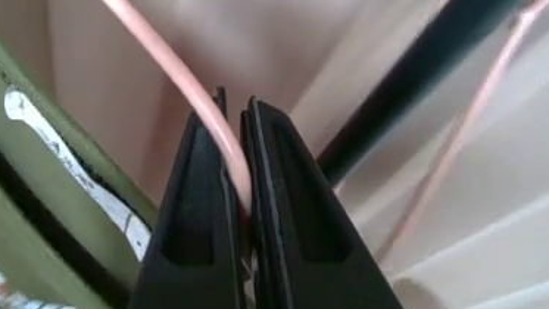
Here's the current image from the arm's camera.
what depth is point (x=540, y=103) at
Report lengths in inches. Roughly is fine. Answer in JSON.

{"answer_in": 19}

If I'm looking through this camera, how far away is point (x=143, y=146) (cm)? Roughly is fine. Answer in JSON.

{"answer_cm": 60}

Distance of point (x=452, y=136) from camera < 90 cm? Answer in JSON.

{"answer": true}

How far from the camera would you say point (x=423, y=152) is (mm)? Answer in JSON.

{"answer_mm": 556}

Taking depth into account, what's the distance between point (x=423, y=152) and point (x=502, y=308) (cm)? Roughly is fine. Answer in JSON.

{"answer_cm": 50}

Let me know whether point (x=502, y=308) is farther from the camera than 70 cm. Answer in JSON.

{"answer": true}

